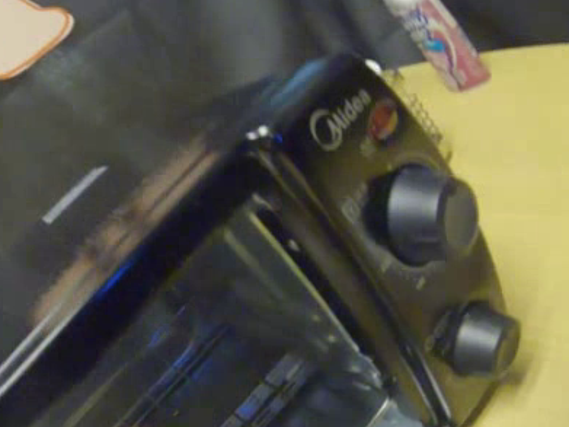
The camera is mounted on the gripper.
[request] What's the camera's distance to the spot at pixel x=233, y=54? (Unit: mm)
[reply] Approx. 693 mm.
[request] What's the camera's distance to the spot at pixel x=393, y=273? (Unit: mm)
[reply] Approx. 150 mm.
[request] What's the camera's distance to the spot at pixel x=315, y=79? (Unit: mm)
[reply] Approx. 133 mm.
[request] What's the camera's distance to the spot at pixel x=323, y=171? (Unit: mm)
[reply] Approx. 129 mm.
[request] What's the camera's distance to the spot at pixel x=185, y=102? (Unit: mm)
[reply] Approx. 642 mm.
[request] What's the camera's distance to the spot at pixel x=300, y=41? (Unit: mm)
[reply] Approx. 773 mm.
